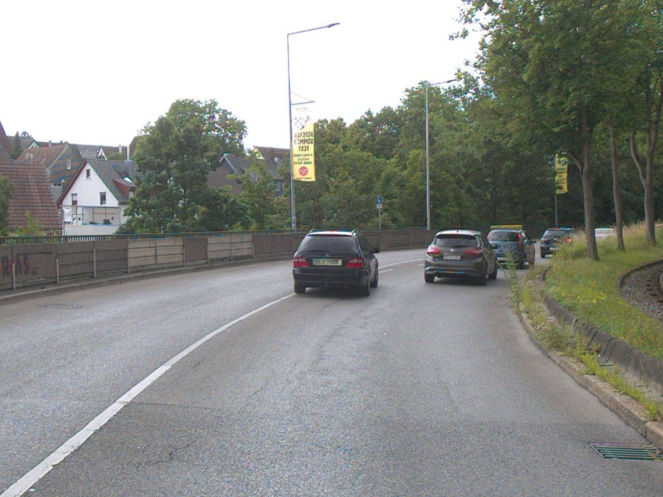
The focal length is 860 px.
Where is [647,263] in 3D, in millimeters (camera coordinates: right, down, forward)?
(11856, 542, 32714)

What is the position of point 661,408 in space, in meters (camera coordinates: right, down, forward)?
(2.69, 1.25, 7.14)

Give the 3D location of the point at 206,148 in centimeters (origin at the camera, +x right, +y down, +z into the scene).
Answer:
(-674, -512, 4572)

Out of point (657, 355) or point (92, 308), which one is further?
point (92, 308)

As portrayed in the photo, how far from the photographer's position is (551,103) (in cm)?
2711

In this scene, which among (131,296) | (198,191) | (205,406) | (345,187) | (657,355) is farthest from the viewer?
(345,187)

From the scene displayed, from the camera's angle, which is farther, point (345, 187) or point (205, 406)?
point (345, 187)

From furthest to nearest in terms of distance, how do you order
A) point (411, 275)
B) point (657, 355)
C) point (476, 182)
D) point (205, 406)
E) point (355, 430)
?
point (476, 182), point (411, 275), point (657, 355), point (205, 406), point (355, 430)

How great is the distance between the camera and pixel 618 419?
7697 millimetres

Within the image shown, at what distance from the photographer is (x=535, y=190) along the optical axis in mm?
78993

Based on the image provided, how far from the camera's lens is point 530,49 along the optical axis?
1182 inches

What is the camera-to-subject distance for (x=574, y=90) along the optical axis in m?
26.9

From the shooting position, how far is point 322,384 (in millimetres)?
9109

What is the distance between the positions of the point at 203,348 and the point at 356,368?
225 cm

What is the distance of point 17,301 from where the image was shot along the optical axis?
53.6 feet

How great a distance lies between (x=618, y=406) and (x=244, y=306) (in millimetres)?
9880

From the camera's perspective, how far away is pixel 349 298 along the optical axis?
19.5m

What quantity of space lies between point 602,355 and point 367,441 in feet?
15.5

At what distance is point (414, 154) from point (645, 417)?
61.6 metres

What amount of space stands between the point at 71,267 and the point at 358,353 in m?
10.9

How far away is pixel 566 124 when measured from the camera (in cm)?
3023

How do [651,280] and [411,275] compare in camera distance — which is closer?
[651,280]

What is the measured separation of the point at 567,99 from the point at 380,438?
21.9 metres
